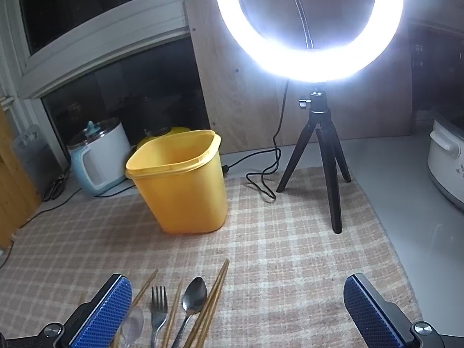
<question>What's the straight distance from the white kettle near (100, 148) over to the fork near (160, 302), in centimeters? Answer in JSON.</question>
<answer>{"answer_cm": 42.9}</answer>
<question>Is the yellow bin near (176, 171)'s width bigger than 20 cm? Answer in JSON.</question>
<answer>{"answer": false}</answer>
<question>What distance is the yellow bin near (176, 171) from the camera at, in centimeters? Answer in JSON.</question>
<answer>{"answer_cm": 32.9}</answer>
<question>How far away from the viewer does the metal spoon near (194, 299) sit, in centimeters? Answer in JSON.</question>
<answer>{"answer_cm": 31.6}</answer>
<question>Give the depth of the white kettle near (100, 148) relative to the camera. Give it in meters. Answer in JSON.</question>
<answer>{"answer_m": 0.554}</answer>
